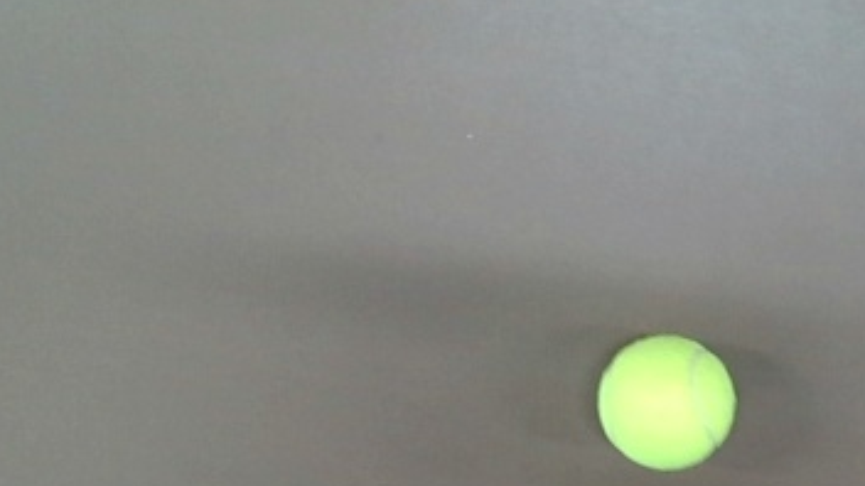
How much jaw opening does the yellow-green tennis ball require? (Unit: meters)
0.064 metres
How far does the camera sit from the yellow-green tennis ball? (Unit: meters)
0.442 metres
